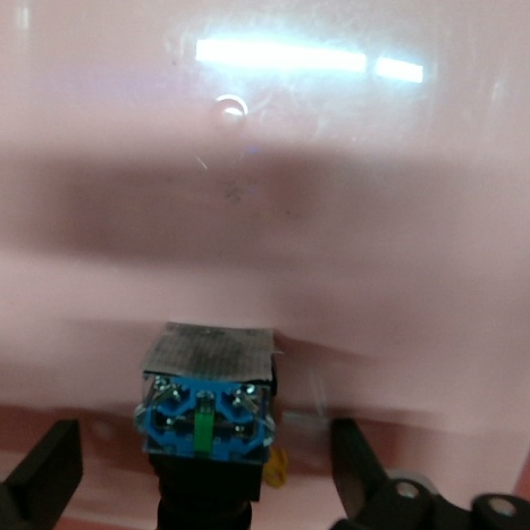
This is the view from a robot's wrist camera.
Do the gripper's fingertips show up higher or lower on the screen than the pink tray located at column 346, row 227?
lower

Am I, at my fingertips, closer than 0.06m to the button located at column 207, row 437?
yes

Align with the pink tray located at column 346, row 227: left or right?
right

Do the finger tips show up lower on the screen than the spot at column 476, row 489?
no

